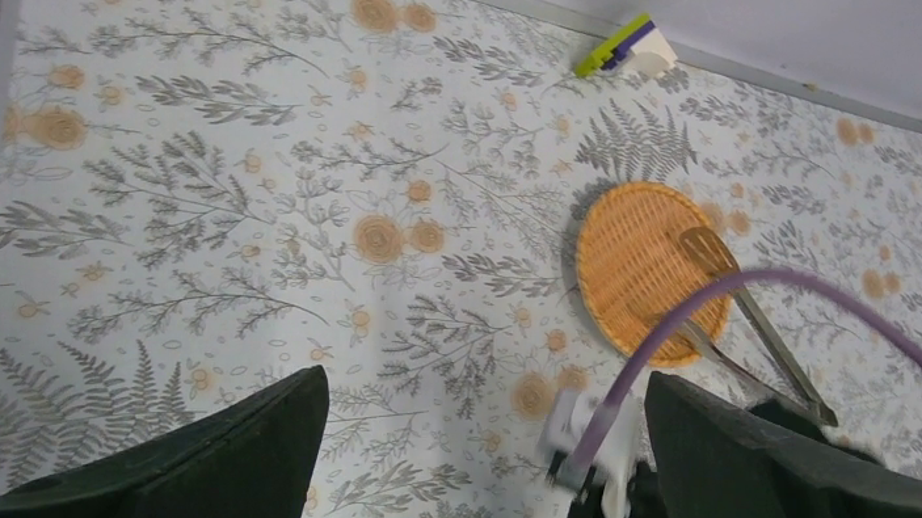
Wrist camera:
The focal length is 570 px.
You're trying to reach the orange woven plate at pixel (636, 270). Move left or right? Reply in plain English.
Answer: The orange woven plate at pixel (636, 270) lies to the gripper's right.
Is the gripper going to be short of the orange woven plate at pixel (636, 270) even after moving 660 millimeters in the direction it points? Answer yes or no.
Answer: No
